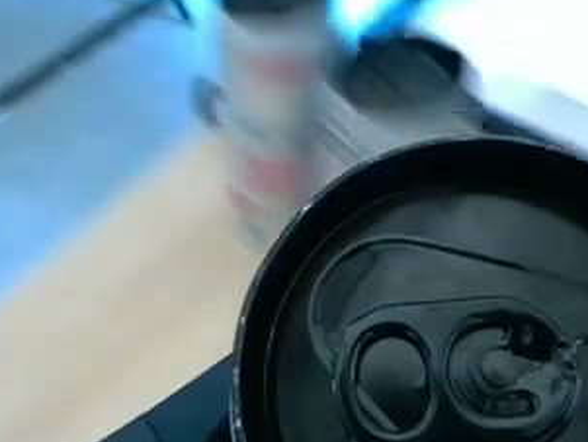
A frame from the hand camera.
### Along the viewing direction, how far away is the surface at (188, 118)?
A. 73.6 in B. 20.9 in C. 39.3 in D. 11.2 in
A

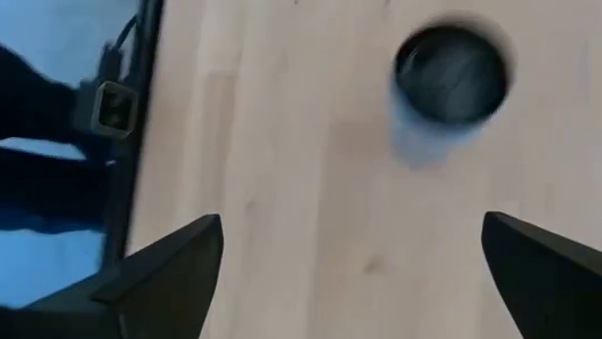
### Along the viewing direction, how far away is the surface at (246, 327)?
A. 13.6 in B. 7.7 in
A

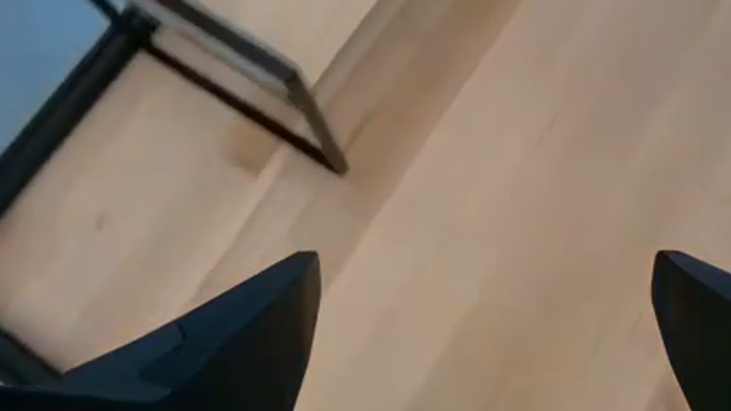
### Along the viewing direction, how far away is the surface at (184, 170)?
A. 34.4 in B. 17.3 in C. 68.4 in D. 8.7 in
B

